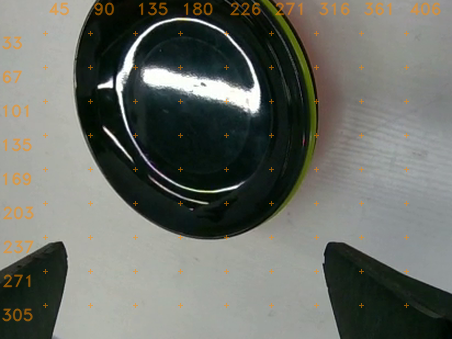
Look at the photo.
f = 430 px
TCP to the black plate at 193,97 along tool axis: 11.1 centimeters
